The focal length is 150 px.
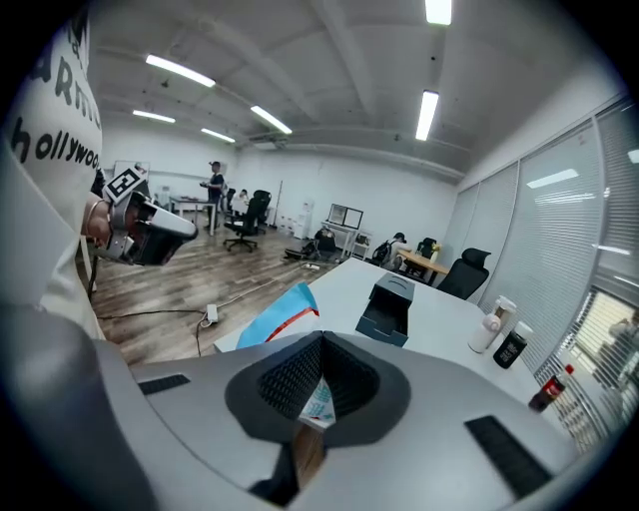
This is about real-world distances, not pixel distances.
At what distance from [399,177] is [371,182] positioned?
0.725 meters

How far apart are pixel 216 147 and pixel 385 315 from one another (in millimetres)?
6905

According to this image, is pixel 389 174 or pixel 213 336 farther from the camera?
pixel 389 174

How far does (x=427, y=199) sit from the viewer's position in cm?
308.9

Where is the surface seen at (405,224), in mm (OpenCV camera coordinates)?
(2006, -808, 3393)

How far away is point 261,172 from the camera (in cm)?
488.8

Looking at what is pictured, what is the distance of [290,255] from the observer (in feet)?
9.192

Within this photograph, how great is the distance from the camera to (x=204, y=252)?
207.6 centimetres

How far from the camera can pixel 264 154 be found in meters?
4.759

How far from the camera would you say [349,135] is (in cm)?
350.2

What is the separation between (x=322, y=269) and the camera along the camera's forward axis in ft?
8.719

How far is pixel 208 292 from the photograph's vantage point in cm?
131.0

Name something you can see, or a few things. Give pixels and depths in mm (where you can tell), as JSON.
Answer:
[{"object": "box", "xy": [389, 304], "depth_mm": 536}, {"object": "packet", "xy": [282, 314]}]

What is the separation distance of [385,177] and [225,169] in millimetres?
5687

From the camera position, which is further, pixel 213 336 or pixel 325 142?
pixel 325 142

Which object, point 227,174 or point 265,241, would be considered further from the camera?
point 227,174

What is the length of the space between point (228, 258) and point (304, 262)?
1.299 m

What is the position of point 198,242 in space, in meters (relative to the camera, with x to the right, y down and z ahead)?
(-2.368, -0.280, 2.345)
